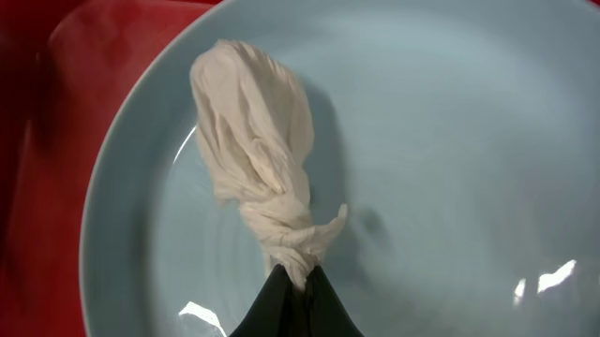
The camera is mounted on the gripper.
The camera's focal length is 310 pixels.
Q1. From the gripper's perspective, how far above or below its aim is the plate seen at x=453, y=87? Give it in millimetres. Number only. Count up as positive.
A1. 54

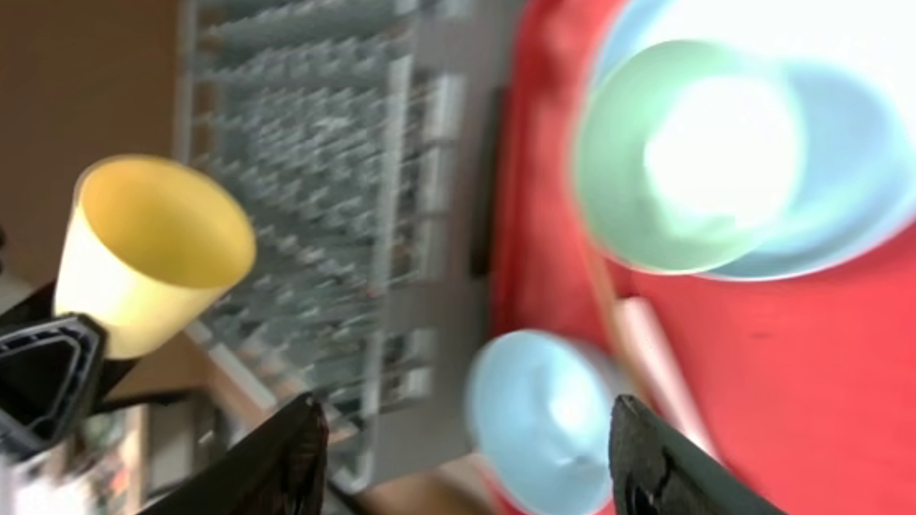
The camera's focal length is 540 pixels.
Q2. From the gripper's perspective, how far above or below its aim is the plate seen at x=872, y=28? Give it in millimetres. Number only. Use signs: + is up.
A2. 52

